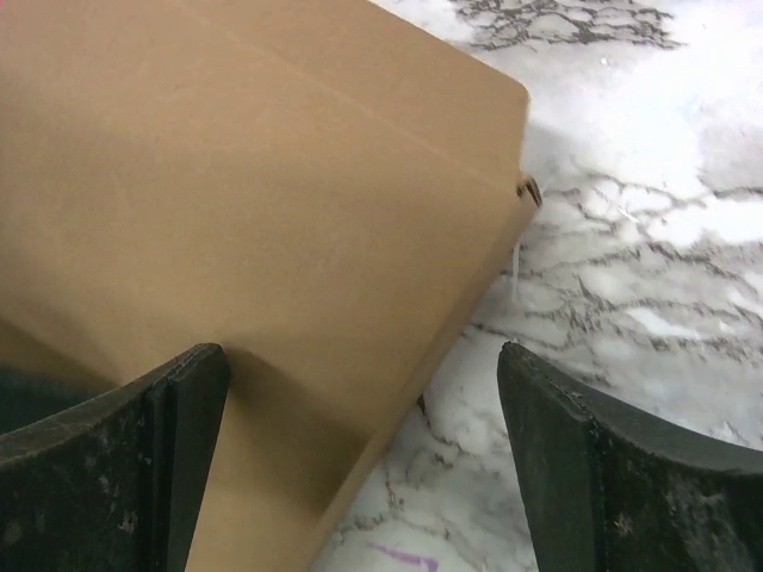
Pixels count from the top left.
Depth-wise, along the approach, the cardboard located at (x=225, y=178) lies in front of the fingers by thirty-seven millimetres.
To reach the cardboard located at (x=225, y=178), the hand has to go left.
